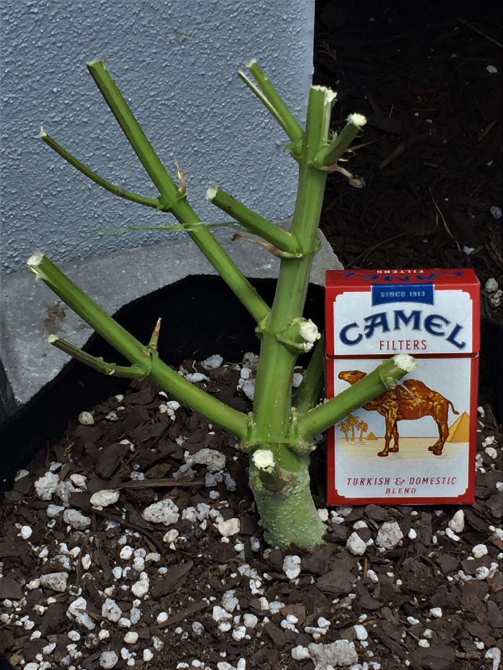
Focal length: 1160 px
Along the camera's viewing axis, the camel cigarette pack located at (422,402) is 44.2cm out.
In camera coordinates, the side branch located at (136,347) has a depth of 40.2cm.
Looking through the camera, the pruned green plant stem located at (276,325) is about 41.1cm away.
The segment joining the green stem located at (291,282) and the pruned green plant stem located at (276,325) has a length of 1.6cm.
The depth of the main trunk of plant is 43.7cm.
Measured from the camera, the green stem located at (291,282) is 40.9cm away.
